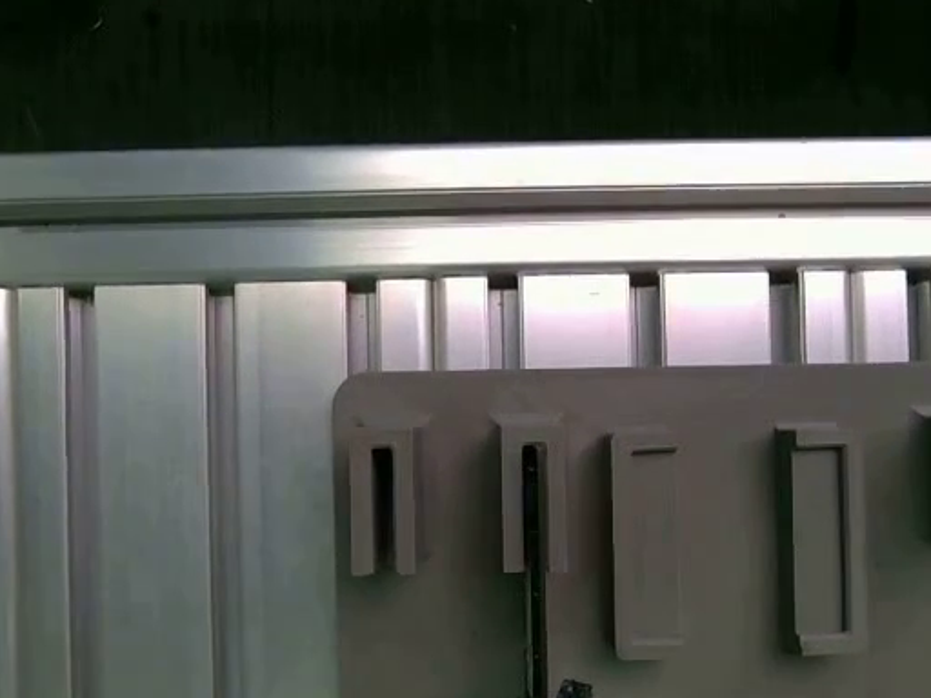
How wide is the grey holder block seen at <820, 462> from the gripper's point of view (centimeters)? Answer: 2.1 centimeters
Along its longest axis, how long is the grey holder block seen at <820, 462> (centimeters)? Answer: 6.0 centimeters
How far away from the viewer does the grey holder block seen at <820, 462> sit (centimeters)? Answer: 18.7 centimeters
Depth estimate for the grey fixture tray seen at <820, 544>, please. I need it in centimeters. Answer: 18.7 centimeters
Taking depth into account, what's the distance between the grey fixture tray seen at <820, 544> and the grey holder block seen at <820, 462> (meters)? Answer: 0.021 meters
